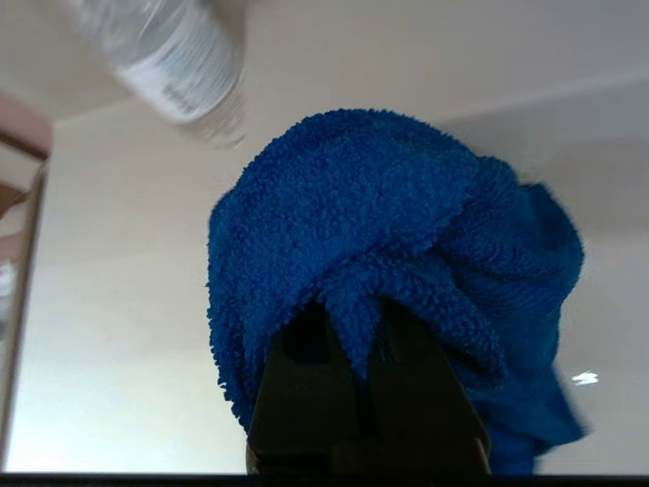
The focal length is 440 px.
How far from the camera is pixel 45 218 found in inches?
14.47

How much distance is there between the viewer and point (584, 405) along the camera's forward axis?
0.820ft

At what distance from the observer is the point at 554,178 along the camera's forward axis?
0.25m

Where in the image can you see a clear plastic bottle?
(168, 61)

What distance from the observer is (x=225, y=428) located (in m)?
0.27
